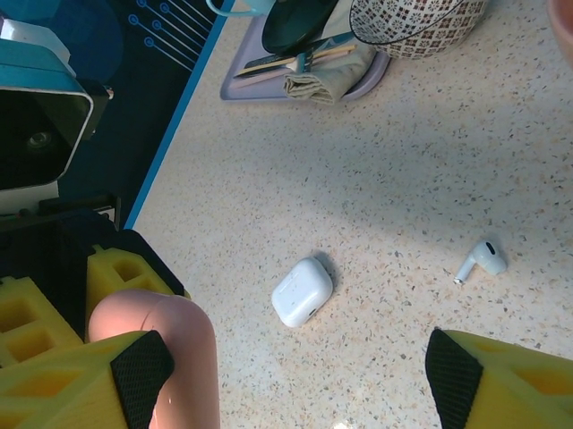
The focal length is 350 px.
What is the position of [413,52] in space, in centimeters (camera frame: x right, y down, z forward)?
(9.8, -13.0, 27.1)

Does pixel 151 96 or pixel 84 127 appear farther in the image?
pixel 151 96

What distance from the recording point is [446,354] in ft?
0.27

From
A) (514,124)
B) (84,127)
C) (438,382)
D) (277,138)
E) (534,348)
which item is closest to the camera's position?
(438,382)

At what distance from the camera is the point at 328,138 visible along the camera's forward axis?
368 mm

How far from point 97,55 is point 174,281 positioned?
651 mm

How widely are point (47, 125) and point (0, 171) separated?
2.2 cm

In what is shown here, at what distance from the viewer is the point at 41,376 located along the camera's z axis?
6.9 cm

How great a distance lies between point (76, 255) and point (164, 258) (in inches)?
16.27

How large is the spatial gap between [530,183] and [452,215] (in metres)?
0.05

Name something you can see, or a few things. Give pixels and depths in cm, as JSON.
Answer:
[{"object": "shut white charging case", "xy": [303, 290], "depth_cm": 29.6}, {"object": "white earbud", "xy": [482, 260], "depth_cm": 21.7}, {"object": "pink case", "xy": [193, 357], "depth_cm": 9.8}]

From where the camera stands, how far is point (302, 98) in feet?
1.24

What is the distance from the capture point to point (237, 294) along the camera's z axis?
0.39 m

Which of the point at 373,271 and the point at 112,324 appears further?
the point at 373,271

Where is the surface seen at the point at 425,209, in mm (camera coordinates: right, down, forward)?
(105, -7, 267)

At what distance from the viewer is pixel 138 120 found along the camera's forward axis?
69.1cm

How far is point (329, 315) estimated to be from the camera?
295 mm

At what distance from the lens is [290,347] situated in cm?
31.2
